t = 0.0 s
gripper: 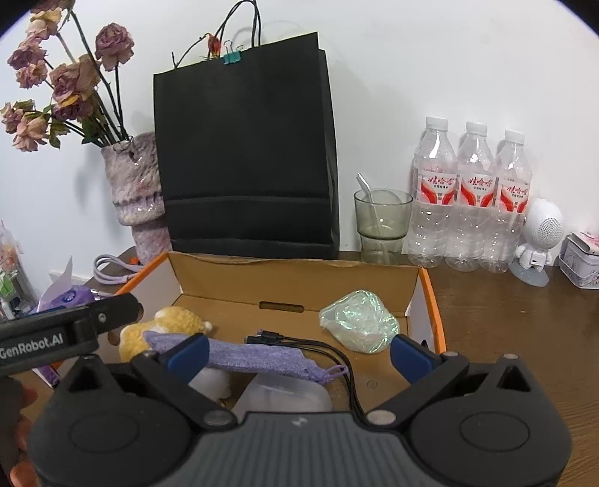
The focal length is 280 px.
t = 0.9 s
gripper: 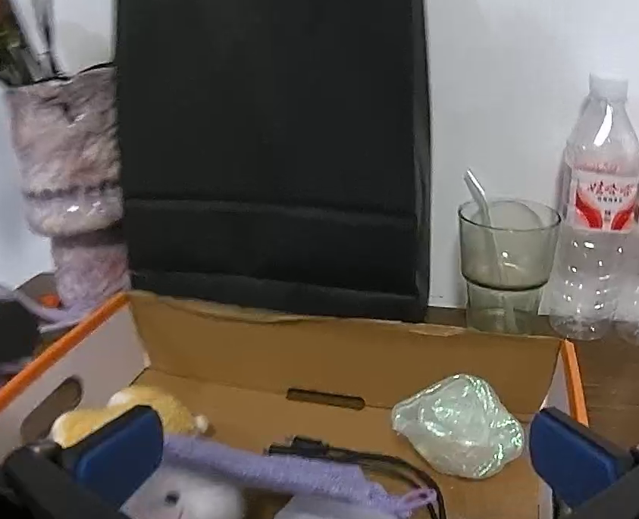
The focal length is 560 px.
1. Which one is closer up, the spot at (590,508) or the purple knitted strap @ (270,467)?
spot at (590,508)
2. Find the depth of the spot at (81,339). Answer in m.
0.377
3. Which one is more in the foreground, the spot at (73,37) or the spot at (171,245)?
spot at (171,245)
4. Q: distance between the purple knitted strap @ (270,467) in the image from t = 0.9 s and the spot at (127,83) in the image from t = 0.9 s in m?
0.329
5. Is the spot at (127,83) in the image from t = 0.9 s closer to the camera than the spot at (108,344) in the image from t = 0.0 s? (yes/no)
No.
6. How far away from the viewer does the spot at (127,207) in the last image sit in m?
0.469
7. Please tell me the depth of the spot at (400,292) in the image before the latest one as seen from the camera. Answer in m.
0.297
